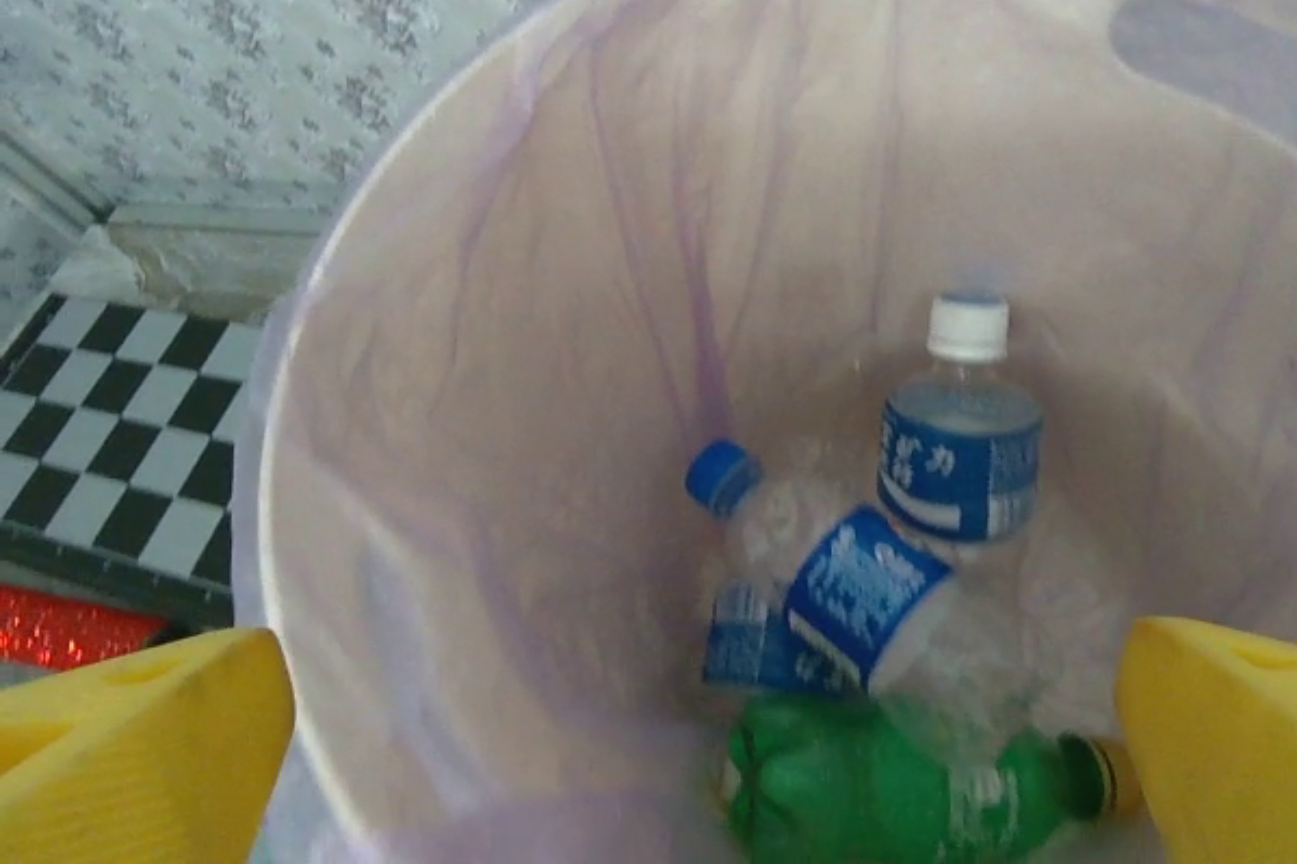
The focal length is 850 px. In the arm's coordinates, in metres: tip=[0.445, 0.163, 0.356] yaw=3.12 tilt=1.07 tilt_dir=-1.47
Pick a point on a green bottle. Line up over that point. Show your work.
Green bottle: at (888, 787)
Spot straight below the gripper: (862, 848)
Error right in the picture ≈ 0.012 m
Error up in the picture ≈ 0.018 m
Picture right, in the arm's axes = (cos(yaw), sin(yaw)) = (cos(3.12), sin(3.12)) = (-1.000, 0.022)
Picture up, in the arm's axes = (-sin(yaw), cos(yaw)) = (-0.022, -1.000)
Move = error right × picture right + error up × picture up = 0.012 × (-1.000, 0.022) + 0.018 × (-0.022, -1.000) = (-0.012, -0.018) m
Target = tip + move = (0.445, 0.163) + (-0.012, -0.018) = (0.433, 0.145) m
Length of the move = √((-0.012)² + (-0.018)²) = 0.022 m
Already lined up (within 0.02 m)? 0.022 ≥ 0.02, so no
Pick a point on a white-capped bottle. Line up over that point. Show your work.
White-capped bottle: at (958, 442)
Spot straight below the gripper: (862, 848)
Error right in the picture ≈ 0.054 m
Error up in the picture ≈ 0.129 m
Picture right, in the arm's axes = (cos(yaw), sin(yaw)) = (cos(3.12), sin(3.12)) = (-1.000, 0.022)
Picture up, in the arm's axes = (-sin(yaw), cos(yaw)) = (-0.022, -1.000)
Move = error right × picture right + error up × picture up = 0.054 × (-1.000, 0.022) + 0.129 × (-0.022, -1.000) = (-0.057, -0.128) m
Target = tip + move = (0.445, 0.163) + (-0.057, -0.128) = (0.388, 0.035) m
Length of the move = √((-0.057)² + (-0.128)²) = 0.140 m
Already lined up (within 0.02 m)? 0.140 ≥ 0.02, so no
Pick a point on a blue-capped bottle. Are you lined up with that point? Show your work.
Blue-capped bottle: at (834, 607)
Spot straight below the gripper: (862, 848)
Error right in the picture ≈ 0.001 m
Error up in the picture ≈ 0.073 m
Picture right, in the arm's axes = (cos(yaw), sin(yaw)) = (cos(3.12), sin(3.12)) = (-1.000, 0.022)
Picture up, in the arm's axes = (-sin(yaw), cos(yaw)) = (-0.022, -1.000)
Move = error right × picture right + error up × picture up = 0.001 × (-1.000, 0.022) + 0.073 × (-0.022, -1.000) = (-0.003, -0.073) m
Target = tip + move = (0.445, 0.163) + (-0.003, -0.073) = (0.442, 0.090) m
Length of the move = √((-0.003)² + (-0.073)²) = 0.073 m
Lined up (within 0.02 m)? 0.073 ≥ 0.02, so no
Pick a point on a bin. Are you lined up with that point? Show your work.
Bin: at (501, 258)
Spot straight below the gripper: (862, 848)
Error right in the picture ≈ -0.075 m
Error up in the picture ≈ 0.137 m
Picture right, in the arm's axes = (cos(yaw), sin(yaw)) = (cos(3.12), sin(3.12)) = (-1.000, 0.022)
Picture up, in the arm's axes = (-sin(yaw), cos(yaw)) = (-0.022, -1.000)
Move = error right × picture right + error up × picture up = -0.075 × (-1.000, 0.022) + 0.137 × (-0.022, -1.000) = (0.072, -0.139) m
Target = tip + move = (0.445, 0.163) + (0.072, -0.139) = (0.517, 0.024) m
Length of the move = √(0.072² + (-0.139)²) = 0.157 m
Lined up (within 0.02 m)? 0.157 ≥ 0.02, so no
